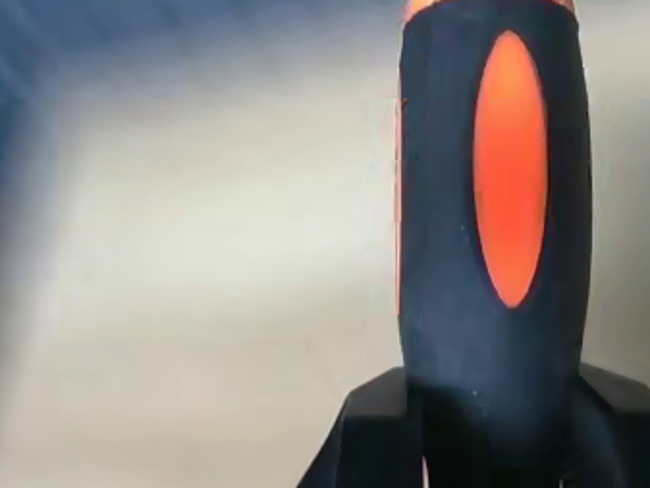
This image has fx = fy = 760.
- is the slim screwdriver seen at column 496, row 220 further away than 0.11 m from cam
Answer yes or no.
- no
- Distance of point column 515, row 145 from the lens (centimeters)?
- 8.4 cm
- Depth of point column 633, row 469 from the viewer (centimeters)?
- 6.7 cm
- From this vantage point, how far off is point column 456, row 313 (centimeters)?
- 8.5 cm
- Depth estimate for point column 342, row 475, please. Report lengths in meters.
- 0.071 m
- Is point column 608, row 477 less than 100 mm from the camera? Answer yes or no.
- yes
